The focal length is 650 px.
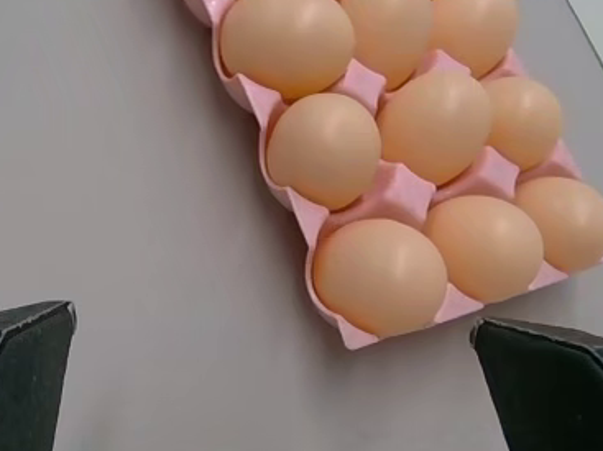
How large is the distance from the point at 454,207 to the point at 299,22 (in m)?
0.08

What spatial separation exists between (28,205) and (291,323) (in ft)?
0.32

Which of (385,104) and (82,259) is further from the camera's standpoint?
(385,104)

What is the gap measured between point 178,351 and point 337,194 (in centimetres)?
7.3

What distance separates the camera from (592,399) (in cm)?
7.5

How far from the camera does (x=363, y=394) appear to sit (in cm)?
21.9

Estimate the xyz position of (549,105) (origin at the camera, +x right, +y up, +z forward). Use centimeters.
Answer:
(9.5, 4.5, 26.6)

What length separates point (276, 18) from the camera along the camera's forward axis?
0.740 feet

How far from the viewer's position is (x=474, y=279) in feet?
0.74

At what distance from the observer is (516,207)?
0.26 meters

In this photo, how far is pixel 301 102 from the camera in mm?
223

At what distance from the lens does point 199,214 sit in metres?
0.23

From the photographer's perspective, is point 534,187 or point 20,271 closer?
point 20,271

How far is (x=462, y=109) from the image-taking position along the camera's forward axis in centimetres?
24.2

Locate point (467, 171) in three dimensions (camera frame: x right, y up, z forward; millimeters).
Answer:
(61, 20, 253)

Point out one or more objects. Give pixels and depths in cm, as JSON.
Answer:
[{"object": "carton", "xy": [349, 330], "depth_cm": 20.3}]

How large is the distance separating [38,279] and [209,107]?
100 mm
